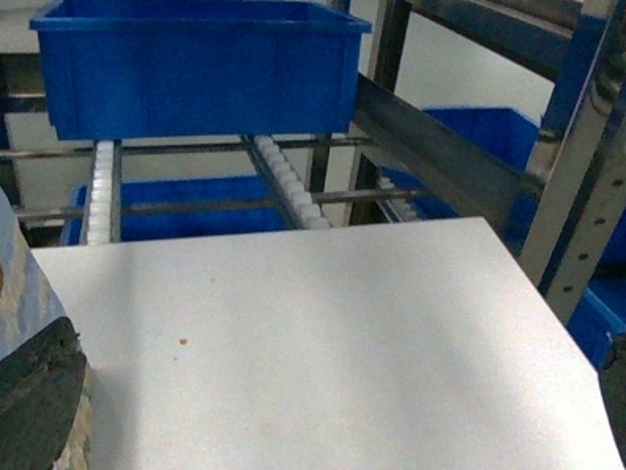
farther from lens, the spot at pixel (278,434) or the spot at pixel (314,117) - The spot at pixel (314,117).
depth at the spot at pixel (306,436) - 38.3 centimeters.
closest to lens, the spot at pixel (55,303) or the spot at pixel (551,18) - The spot at pixel (55,303).
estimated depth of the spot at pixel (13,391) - 7.9 centimeters.
